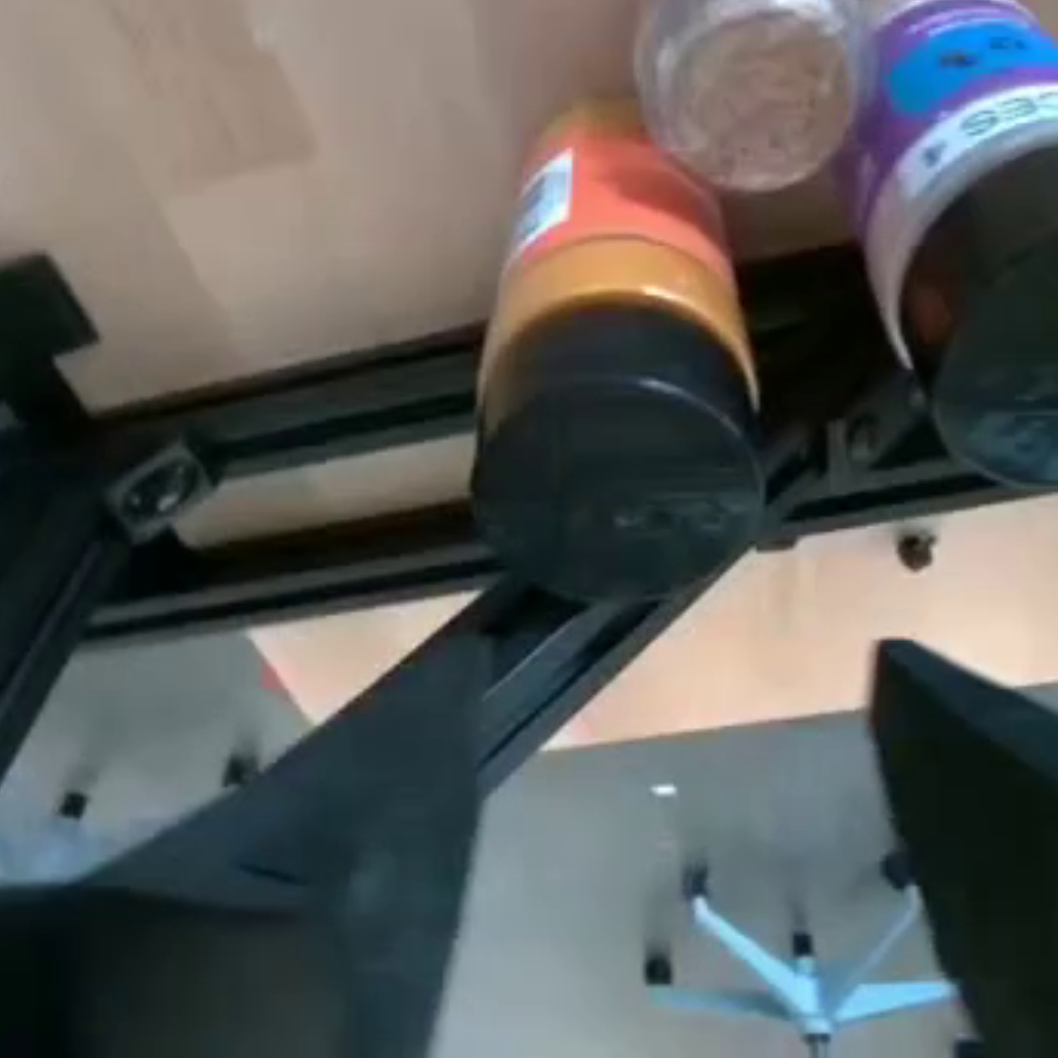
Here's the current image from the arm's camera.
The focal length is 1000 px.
<question>Which way must the jar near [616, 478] move to reach the purple label, left or right?</question>
<answer>right</answer>
<question>In this gripper camera view, is the jar too wide to fit between fingers that open to 70 mm? True or false?</question>
<answer>false</answer>
<question>Toward the purple label, does the jar need to move up or down in the image?</question>
<answer>up</answer>
